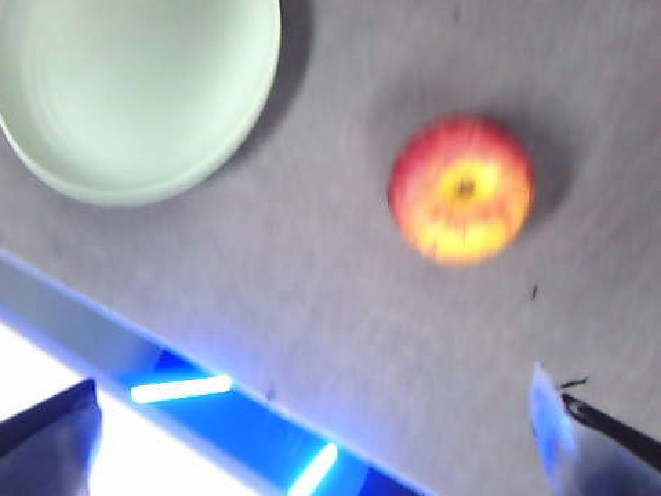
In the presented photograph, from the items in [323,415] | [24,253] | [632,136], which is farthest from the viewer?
[24,253]

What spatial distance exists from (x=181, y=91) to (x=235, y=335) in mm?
156

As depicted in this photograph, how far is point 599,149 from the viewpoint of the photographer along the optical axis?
33.7 centimetres

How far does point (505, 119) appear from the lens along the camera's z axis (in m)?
0.349

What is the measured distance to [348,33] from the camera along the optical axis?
1.230 feet

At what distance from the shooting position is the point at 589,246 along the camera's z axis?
334 mm

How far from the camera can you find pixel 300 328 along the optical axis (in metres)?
0.370

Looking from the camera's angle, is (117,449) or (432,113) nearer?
(432,113)

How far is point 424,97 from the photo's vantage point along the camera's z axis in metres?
0.361

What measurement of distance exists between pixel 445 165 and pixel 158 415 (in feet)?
0.796

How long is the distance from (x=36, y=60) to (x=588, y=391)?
394mm

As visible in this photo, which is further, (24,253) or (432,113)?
(24,253)

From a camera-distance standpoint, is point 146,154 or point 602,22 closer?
point 602,22

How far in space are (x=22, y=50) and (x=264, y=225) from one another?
199mm

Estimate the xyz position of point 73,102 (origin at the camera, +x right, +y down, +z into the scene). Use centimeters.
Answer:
(-16.7, -9.4, 40.9)

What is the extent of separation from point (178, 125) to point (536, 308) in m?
0.240

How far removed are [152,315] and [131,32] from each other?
0.599 ft

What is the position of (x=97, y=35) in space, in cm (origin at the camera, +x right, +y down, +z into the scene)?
(-15.2, -13.8, 41.3)

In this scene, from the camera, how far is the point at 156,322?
15.45 inches

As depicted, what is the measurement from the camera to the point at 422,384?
35.1 centimetres

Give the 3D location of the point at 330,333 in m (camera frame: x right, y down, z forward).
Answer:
(0.000, 0.051, 0.366)

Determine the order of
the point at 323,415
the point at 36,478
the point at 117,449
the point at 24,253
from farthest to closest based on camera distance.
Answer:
the point at 24,253, the point at 117,449, the point at 323,415, the point at 36,478

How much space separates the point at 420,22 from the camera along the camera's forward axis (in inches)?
14.36
